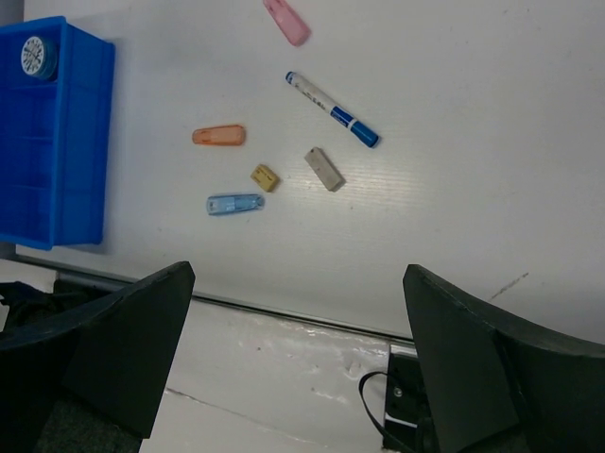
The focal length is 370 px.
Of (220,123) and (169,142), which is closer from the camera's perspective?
(220,123)

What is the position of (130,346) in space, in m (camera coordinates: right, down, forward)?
(-0.049, 0.034, 0.101)

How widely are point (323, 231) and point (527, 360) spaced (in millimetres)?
386

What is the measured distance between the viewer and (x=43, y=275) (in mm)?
683

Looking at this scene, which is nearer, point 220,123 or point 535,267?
point 535,267

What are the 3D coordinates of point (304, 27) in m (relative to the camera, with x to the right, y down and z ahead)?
(-0.007, -0.239, 0.448)

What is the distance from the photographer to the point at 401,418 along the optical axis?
1.333 ft

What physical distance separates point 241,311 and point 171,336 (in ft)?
1.240

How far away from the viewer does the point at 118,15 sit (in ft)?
1.957

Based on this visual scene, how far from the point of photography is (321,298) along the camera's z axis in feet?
1.487

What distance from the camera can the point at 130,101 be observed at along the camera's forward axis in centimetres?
58.7

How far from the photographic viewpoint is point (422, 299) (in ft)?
0.410

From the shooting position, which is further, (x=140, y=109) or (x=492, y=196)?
(x=140, y=109)

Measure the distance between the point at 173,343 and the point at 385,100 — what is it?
0.361 m

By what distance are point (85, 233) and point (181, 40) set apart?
0.338 m

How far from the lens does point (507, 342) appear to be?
0.073 m

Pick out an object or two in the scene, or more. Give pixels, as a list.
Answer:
- tray (52, 132)

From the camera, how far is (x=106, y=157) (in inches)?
24.09
